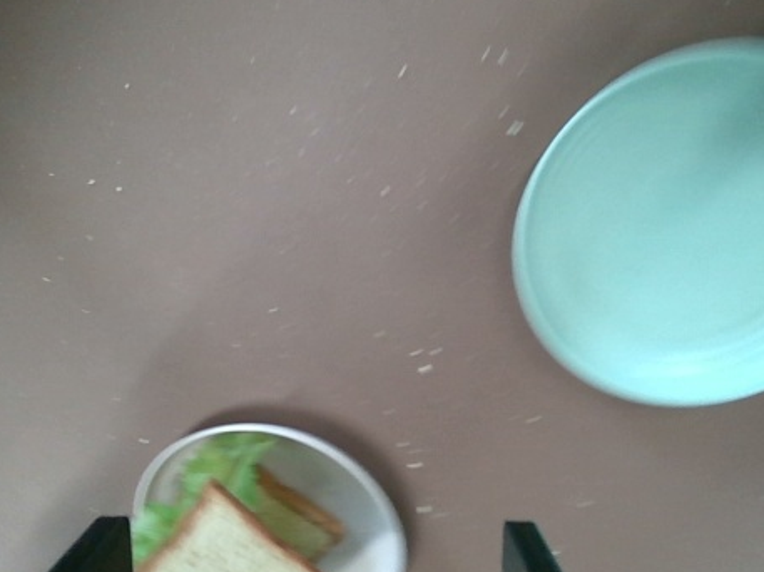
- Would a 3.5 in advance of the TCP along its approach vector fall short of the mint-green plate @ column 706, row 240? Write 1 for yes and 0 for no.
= 1
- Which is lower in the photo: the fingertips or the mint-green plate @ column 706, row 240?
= the fingertips
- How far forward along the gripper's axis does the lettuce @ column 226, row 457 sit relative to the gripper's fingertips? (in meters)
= 0.28
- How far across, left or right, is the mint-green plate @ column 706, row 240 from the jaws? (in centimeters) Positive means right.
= 20
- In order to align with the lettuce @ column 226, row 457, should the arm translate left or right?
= left
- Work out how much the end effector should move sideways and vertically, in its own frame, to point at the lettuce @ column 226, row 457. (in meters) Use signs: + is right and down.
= [-0.08, 0.08]
